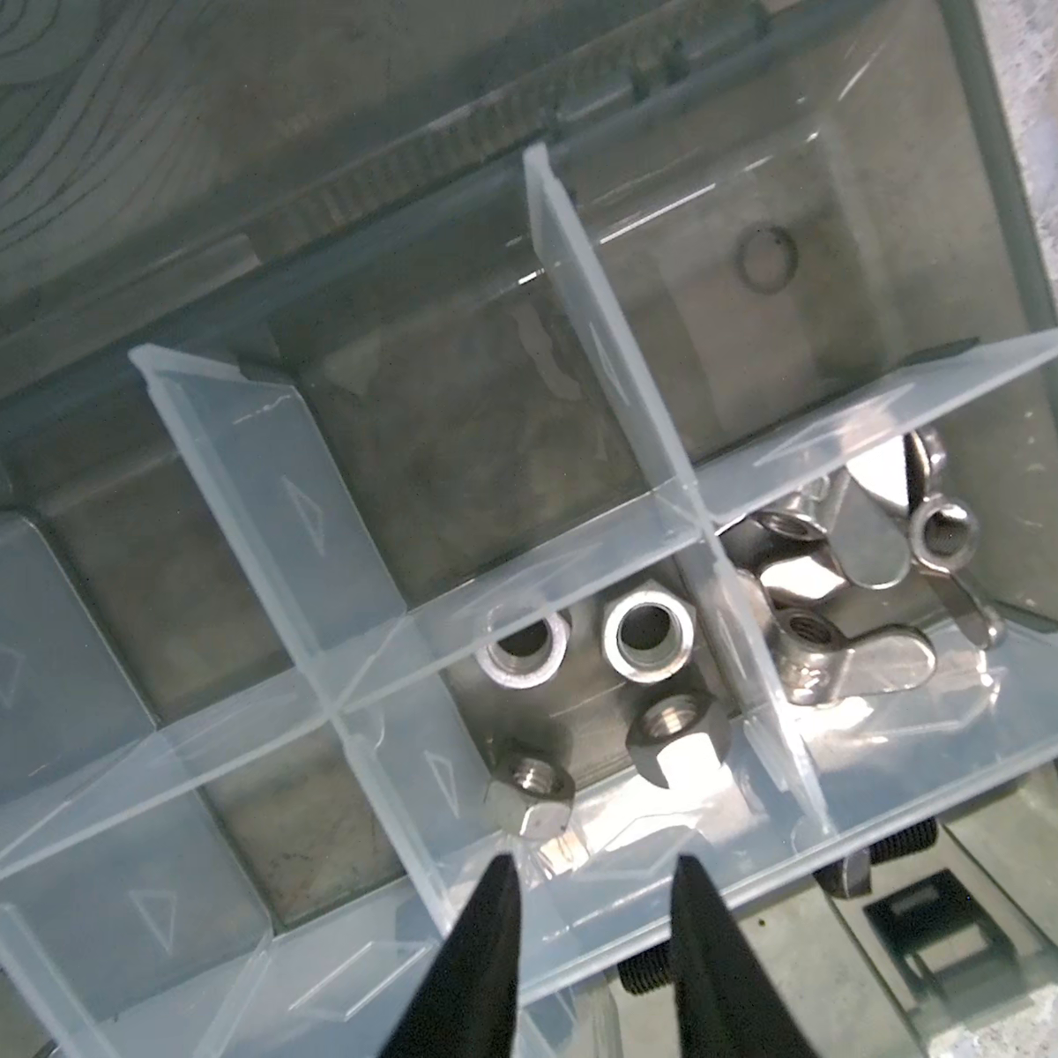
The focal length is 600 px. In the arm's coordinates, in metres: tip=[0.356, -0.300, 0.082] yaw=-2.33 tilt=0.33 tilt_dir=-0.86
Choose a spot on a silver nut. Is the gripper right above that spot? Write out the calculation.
Silver nut: at (680, 733)
Spot straight below the gripper: (580, 700)
Offset right in the image: about 0.024 m
Offset up in the image: about -0.001 m
Image right, in the arm's axes = (cos(yaw), sin(yaw)) = (cos(-2.33), sin(-2.33)) = (-0.688, -0.725)
Image up, in the arm's axes = (-sin(yaw), cos(yaw)) = (0.725, -0.688)
Move = offset right * image right + offset up * image up = 0.024 * (-0.688, -0.725) + (-0.001) * (0.725, -0.688) = (-0.017, -0.017) m
Target = tip + move = (0.356, -0.300) + (-0.017, -0.017) = (0.339, -0.317) m
Length of the move = sqrt((-0.017)^2 + (-0.017)^2) = 0.024 m
Lined up (within 0.02 m)? 0.024 >= 0.02, so no
